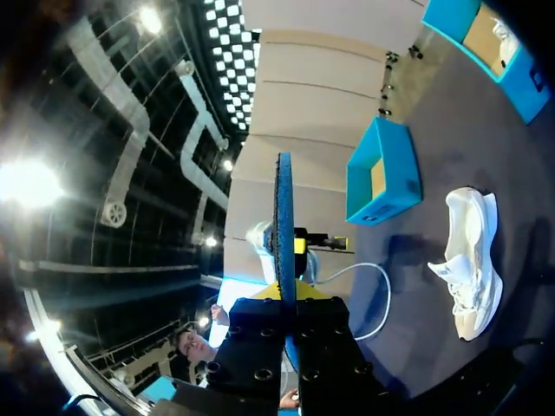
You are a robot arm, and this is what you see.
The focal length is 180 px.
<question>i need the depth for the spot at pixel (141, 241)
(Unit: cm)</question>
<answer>345.9 centimeters</answer>
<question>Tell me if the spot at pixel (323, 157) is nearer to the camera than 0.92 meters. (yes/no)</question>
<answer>No</answer>
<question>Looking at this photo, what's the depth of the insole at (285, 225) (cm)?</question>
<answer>9.3 centimeters</answer>
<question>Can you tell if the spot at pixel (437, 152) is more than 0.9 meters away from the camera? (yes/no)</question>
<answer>No</answer>
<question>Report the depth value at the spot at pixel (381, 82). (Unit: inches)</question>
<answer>73.4 inches</answer>
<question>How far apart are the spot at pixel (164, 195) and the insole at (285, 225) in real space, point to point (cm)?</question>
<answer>536.6 centimeters</answer>
